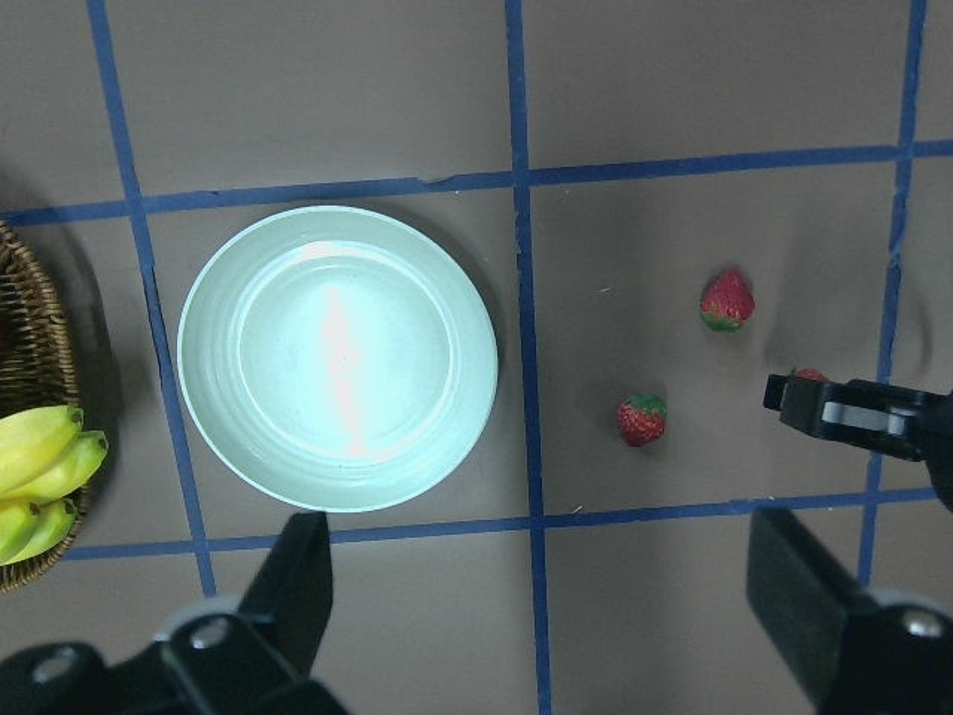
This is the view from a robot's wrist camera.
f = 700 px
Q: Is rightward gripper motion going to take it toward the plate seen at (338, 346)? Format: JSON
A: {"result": false}
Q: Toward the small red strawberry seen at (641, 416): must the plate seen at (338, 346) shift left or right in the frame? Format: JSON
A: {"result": "right"}
